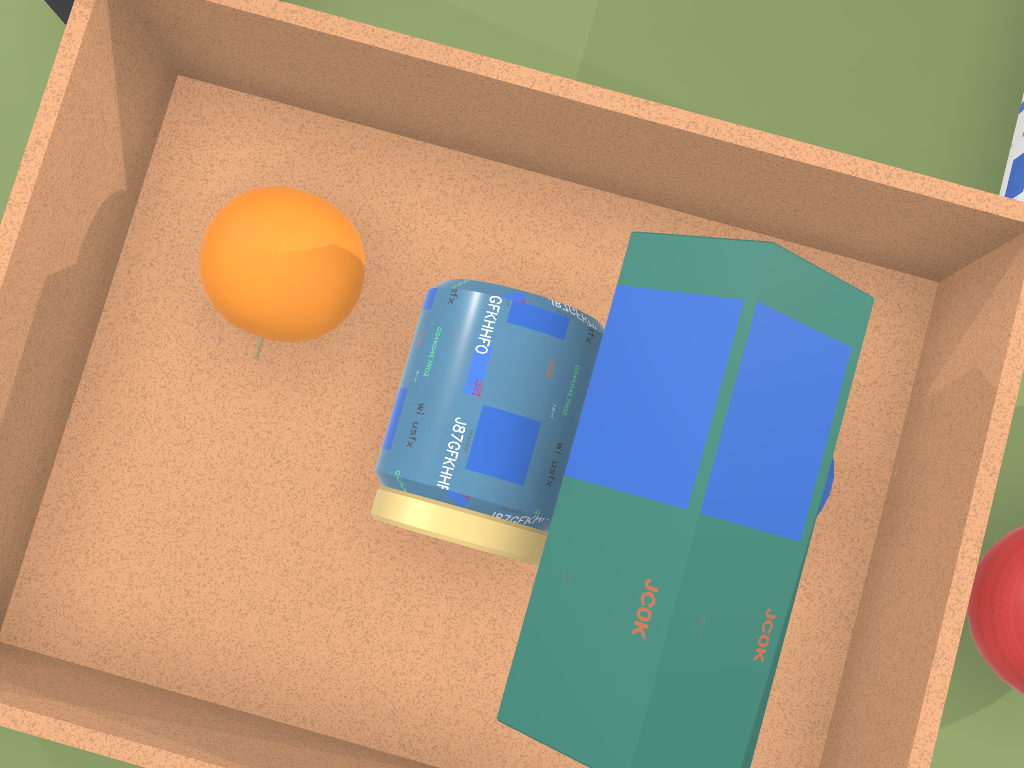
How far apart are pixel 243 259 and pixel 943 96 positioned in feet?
1.15

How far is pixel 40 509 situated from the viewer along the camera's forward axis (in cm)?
61.2

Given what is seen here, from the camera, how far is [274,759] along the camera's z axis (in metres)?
0.52

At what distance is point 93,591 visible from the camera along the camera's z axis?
23.92 inches

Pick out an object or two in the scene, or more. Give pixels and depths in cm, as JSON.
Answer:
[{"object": "jar", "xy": [486, 417], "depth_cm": 53.1}]

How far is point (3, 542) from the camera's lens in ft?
1.90

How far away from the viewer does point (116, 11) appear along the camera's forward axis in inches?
21.34

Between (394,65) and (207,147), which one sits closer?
(394,65)

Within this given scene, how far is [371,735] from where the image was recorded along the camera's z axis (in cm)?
60.1

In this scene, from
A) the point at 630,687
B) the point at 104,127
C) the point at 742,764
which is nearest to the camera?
the point at 630,687

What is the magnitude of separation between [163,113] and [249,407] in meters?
0.15

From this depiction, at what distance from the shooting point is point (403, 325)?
622 millimetres

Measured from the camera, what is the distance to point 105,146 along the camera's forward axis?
57.0cm

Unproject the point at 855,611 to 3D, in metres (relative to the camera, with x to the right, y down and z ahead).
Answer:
(0.161, 0.107, 0.608)

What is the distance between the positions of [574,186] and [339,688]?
0.866ft

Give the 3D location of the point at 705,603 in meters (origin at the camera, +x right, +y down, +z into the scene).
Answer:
(0.071, 0.081, 0.476)

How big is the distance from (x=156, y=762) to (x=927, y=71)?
0.48 m
